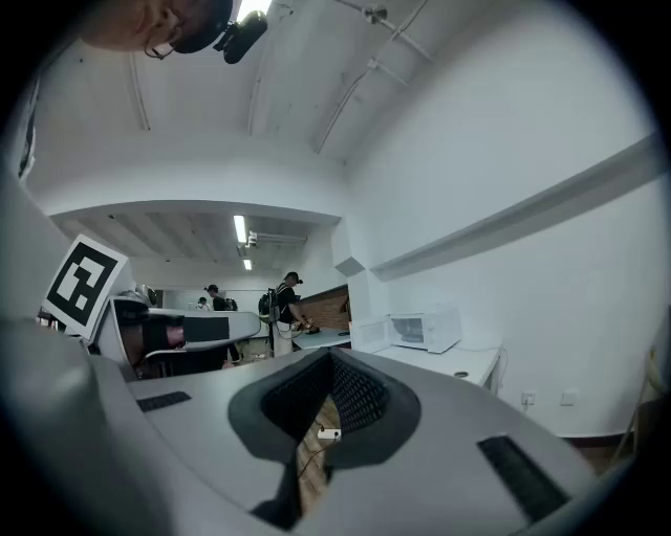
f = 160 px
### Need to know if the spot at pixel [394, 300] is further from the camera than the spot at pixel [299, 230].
no

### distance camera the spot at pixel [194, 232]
The camera is 3.23 m from the spot at pixel [194, 232].

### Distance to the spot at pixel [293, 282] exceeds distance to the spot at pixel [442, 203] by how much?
Estimated 1.44 m.

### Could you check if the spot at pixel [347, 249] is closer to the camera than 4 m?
yes

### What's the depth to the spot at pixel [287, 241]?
I'd say 3.70 m.

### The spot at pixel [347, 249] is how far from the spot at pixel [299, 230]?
The distance is about 2.55 m.

